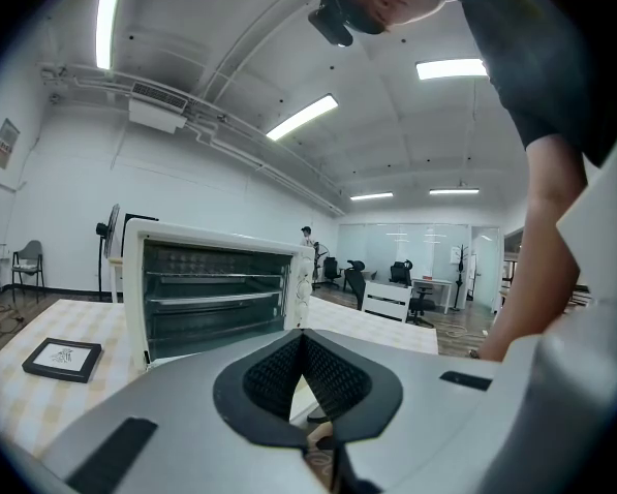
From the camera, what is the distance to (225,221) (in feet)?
9.494

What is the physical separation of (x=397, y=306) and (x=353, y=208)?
16.885 feet

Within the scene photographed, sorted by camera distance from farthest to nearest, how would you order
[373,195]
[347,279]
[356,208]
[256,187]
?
[356,208]
[373,195]
[256,187]
[347,279]

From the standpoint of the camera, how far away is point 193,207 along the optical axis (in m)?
2.390

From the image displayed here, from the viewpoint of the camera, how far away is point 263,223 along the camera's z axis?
3.580 m

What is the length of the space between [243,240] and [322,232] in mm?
5244

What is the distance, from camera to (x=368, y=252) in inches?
201.21

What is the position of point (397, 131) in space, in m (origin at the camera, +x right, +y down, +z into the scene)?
(1.841, -2.374, 2.592)

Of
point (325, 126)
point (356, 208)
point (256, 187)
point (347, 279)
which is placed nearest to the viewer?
point (347, 279)

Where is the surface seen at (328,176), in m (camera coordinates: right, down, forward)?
(0.673, -2.395, 5.040)

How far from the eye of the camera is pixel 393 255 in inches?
180.84

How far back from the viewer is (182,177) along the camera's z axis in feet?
7.095

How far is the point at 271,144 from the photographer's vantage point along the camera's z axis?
10.089 ft

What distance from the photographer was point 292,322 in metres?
0.379

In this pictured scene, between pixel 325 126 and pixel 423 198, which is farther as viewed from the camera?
pixel 423 198

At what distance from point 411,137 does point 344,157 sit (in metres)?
1.735

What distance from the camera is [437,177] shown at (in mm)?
3582

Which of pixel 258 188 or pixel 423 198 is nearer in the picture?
pixel 258 188

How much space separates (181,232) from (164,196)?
2947mm

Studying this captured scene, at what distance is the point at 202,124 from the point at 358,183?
15.233 ft

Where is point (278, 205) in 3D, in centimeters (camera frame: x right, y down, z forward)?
(-76.6, -108.4, 392.0)

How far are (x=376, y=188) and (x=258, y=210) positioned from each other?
12.982 ft

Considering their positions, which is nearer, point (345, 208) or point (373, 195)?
point (373, 195)
